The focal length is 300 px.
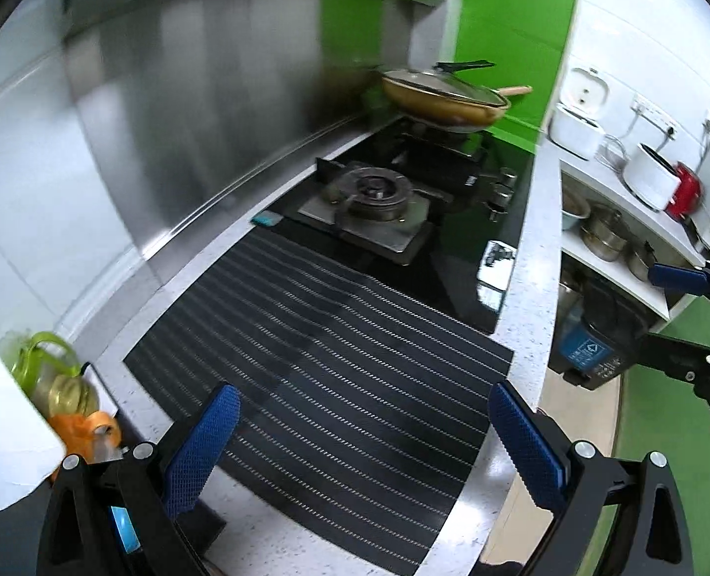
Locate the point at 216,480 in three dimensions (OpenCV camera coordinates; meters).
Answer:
(-0.147, 0.198, 0.245)

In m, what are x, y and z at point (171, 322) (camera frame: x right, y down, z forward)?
(-0.254, 0.045, 0.363)

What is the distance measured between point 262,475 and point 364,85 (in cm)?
80.0

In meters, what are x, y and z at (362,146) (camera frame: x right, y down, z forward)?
(0.017, -0.339, 0.672)

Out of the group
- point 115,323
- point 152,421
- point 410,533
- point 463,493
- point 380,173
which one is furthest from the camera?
point 380,173

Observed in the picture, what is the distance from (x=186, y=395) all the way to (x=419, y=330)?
11.66 inches

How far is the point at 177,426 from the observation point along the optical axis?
2.93 inches

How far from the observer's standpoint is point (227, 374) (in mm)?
323

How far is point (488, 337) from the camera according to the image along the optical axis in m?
0.364

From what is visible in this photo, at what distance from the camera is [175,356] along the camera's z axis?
33.2cm

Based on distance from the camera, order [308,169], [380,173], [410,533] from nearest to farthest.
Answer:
[410,533], [380,173], [308,169]

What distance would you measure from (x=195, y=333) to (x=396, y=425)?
10.77 inches

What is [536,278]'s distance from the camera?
17.11 inches

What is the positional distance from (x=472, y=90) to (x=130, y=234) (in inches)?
31.85

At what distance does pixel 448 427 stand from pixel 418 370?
0.248ft

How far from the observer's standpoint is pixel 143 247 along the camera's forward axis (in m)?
0.354

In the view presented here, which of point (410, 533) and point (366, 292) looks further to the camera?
point (366, 292)

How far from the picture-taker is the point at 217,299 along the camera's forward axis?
0.390 metres

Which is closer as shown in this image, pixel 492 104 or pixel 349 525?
pixel 349 525

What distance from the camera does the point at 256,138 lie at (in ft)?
1.494

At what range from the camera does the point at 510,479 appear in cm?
25.1

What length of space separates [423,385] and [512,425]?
25.1 cm

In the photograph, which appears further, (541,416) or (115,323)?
(115,323)
